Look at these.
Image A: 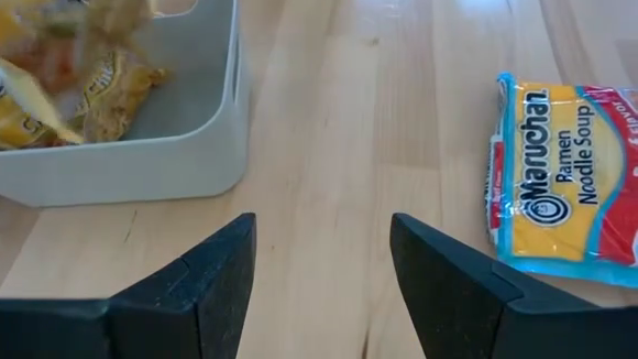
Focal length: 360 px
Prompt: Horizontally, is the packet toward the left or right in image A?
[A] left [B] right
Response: B

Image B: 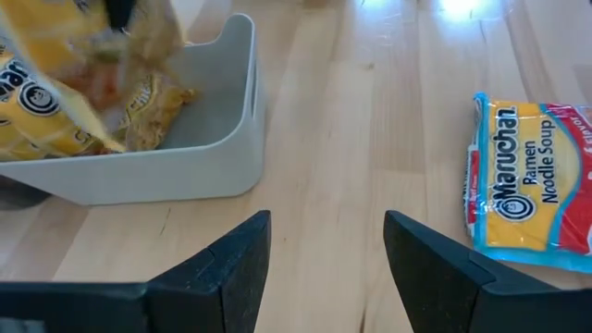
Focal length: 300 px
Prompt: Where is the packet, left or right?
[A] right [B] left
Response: A

